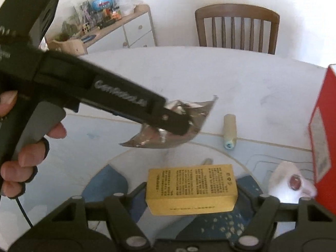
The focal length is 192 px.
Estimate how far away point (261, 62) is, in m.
0.383
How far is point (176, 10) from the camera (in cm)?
88.3
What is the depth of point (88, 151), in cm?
26.3
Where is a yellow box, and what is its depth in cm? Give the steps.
Position in the image: (191, 185)
Endpoints: (145, 193), (236, 186)
Span in pixels = √((236 - 145)² + (193 - 186)²) = 91 px
Real span ≈ 5.4 cm
Depth = focal length × real span / span in pixels = 192 × 5.4 / 91 = 11.4 cm
